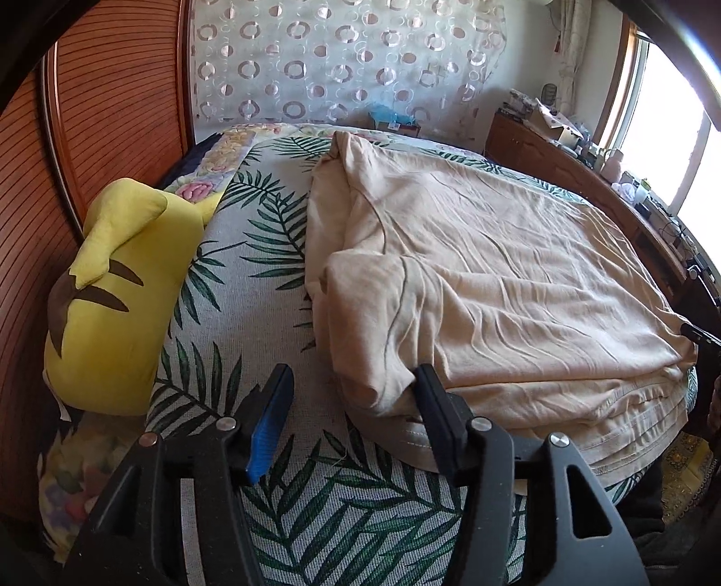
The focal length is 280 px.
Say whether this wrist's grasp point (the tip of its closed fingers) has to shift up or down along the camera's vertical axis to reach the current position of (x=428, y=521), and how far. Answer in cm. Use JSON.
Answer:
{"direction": "down", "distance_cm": 5.6}

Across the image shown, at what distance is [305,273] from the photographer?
6.25 inches

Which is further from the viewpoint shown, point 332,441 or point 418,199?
point 418,199

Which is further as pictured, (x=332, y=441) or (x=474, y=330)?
(x=474, y=330)

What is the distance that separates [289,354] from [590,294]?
0.242 meters

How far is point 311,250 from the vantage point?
167 mm

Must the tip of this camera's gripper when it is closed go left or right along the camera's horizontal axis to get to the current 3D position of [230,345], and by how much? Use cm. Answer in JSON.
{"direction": "left", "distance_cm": 6.0}

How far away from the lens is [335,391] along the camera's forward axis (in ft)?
0.399

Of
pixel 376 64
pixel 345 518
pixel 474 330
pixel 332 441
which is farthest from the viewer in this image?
pixel 376 64

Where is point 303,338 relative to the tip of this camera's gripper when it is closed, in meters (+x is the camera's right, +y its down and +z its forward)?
(-0.025, -0.018, 0.006)

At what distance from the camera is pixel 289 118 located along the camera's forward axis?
1.557m

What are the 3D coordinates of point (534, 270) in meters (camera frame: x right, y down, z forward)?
(0.145, -0.027, 0.189)

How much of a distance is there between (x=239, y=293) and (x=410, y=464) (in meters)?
0.124

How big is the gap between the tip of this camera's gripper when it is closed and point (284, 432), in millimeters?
42

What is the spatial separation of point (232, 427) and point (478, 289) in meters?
0.146

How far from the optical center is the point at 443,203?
8.74 inches

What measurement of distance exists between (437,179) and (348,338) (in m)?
0.226

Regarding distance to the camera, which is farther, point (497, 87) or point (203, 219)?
point (497, 87)

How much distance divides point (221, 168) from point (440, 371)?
2.699ft

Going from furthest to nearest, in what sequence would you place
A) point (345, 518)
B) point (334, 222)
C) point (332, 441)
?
1. point (334, 222)
2. point (332, 441)
3. point (345, 518)

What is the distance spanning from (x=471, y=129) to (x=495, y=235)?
2091 mm

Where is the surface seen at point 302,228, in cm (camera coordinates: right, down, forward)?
(-3.7, -5.3, 19.1)

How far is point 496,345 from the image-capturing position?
12.9 centimetres

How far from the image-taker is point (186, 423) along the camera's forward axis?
3.88 inches

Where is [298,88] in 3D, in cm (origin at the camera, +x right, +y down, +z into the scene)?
(-36.5, -140.8, 139.8)

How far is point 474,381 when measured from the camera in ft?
0.375

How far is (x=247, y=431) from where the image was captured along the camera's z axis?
7.3cm
